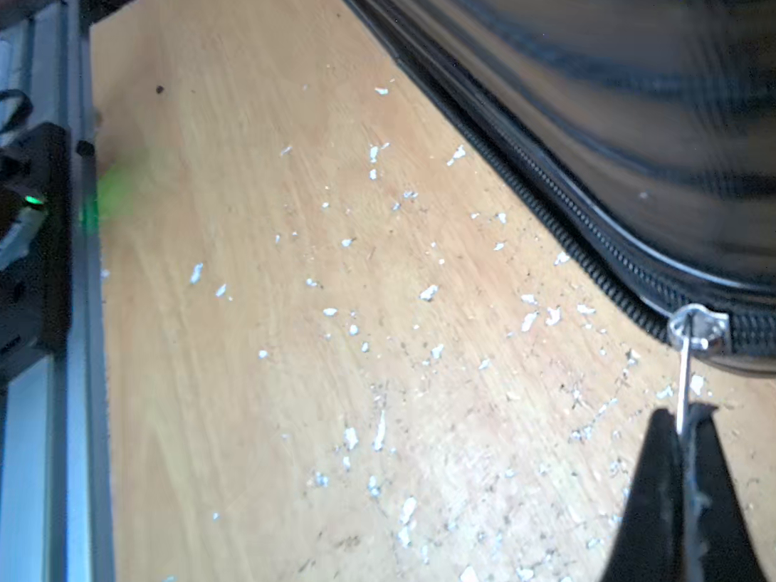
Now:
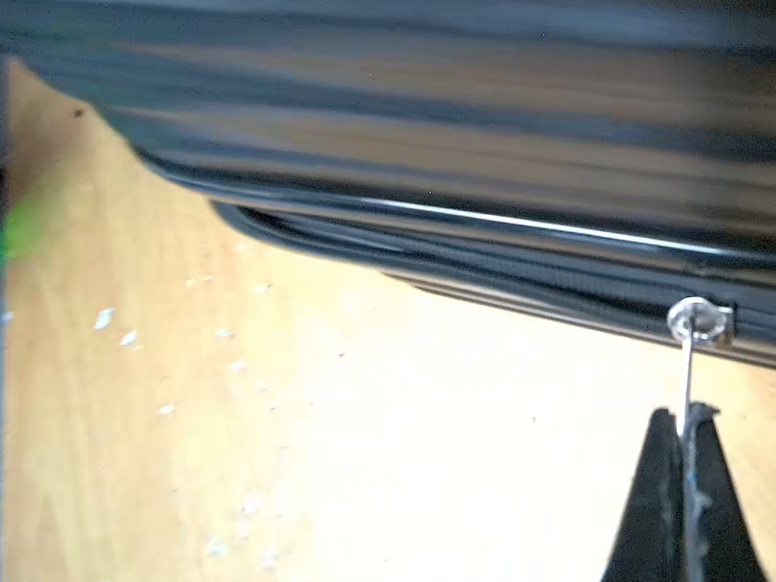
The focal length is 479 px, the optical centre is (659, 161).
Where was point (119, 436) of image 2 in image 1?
[219, 379]
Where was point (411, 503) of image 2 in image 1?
[510, 435]
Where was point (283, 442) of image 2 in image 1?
[378, 381]
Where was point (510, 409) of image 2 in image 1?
[603, 346]
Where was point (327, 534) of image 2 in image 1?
[429, 466]
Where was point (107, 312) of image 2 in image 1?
[199, 267]
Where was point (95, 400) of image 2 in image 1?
[193, 347]
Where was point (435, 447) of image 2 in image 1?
[530, 382]
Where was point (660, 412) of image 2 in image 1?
on the gripper
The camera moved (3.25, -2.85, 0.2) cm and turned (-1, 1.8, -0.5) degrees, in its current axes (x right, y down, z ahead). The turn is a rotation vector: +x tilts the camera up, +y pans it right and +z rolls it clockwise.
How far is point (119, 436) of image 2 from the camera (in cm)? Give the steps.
Same point in image 1: (219, 379)
Lens distortion: small, but non-square pixels can throw off triangulation
Depth ≈ 22.7 cm
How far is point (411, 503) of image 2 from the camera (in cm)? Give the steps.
Same point in image 1: (510, 435)
Lens distortion: small, but non-square pixels can throw off triangulation
Depth ≈ 19.3 cm
